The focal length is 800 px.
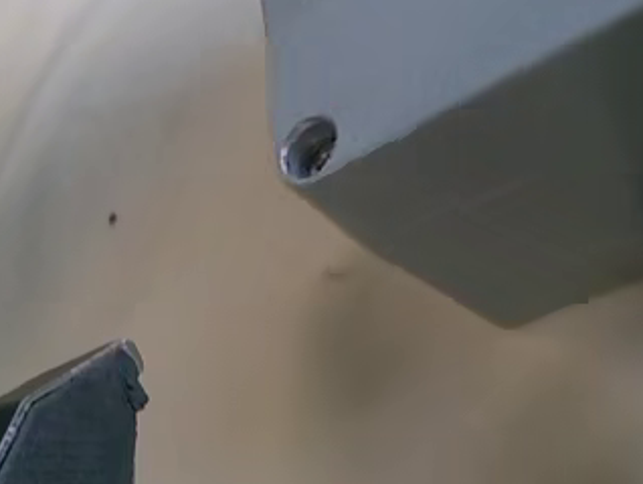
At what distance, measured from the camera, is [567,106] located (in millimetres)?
84

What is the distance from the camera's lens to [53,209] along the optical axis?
9.39 inches

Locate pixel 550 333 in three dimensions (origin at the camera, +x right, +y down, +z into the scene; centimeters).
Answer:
(3.5, 1.4, 12.0)

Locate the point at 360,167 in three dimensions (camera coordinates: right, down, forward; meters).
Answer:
(0.004, -0.008, 0.090)

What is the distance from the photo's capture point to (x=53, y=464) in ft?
0.265

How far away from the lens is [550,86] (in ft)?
0.264

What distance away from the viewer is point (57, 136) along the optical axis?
0.830ft

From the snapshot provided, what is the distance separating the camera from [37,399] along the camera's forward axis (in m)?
0.084

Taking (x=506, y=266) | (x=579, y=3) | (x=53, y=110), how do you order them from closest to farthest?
(x=579, y=3) < (x=506, y=266) < (x=53, y=110)

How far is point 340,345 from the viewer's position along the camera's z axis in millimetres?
143

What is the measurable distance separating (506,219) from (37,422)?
0.198 ft

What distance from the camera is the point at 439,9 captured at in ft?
0.285

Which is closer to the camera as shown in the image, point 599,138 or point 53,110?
point 599,138

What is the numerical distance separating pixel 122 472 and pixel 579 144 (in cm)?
6.7

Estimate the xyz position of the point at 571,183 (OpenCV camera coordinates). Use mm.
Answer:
(30, -7, 96)

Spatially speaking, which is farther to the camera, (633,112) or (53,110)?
(53,110)

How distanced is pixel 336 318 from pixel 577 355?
1.84 inches

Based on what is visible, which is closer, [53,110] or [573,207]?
[573,207]

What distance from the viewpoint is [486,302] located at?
0.378 ft

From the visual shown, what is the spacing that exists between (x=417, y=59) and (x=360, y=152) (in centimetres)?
1.2

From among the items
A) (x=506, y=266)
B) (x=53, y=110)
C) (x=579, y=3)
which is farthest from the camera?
(x=53, y=110)

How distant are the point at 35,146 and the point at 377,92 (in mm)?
199

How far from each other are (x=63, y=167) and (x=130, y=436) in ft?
0.528
